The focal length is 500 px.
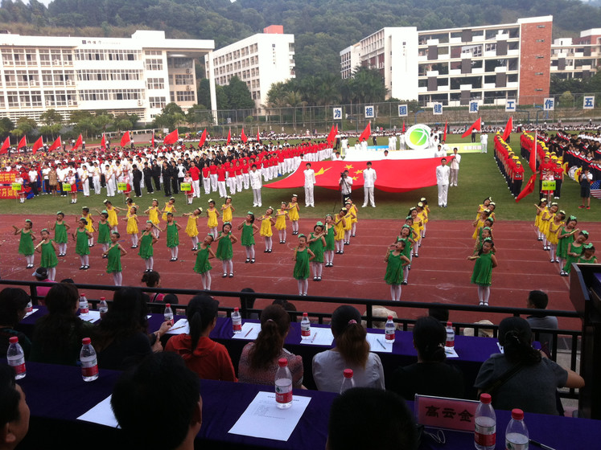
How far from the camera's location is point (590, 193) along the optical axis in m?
17.2

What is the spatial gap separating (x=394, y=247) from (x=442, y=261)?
311 cm

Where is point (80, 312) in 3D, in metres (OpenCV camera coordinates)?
(-2.65, 1.05, 6.00)

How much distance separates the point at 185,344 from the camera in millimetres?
3887

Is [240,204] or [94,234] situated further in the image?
[240,204]

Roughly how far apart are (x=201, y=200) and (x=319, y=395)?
19.4m

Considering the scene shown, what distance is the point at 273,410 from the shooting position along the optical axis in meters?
3.02

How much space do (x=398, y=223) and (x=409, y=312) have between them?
738cm

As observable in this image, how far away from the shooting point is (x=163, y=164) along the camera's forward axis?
2335 cm

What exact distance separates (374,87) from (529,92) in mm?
23691

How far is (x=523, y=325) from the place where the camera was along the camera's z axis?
3479 mm

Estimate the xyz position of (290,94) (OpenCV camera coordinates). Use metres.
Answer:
(-1.49, -18.59, 70.63)

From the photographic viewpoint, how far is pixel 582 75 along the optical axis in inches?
3119

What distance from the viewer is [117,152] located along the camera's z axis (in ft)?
118

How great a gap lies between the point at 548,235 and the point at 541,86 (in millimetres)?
71981

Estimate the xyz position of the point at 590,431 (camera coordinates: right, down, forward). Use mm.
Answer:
(1526, 1092, 2616)

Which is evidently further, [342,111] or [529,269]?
[342,111]

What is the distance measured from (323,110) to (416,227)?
49.5 metres

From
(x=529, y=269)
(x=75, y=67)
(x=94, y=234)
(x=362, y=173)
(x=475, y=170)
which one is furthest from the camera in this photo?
(x=75, y=67)

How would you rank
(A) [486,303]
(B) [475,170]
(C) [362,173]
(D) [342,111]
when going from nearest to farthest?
(A) [486,303]
(C) [362,173]
(B) [475,170]
(D) [342,111]

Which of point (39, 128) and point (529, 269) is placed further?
point (39, 128)

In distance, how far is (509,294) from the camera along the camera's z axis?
990cm

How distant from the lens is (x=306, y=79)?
7350cm
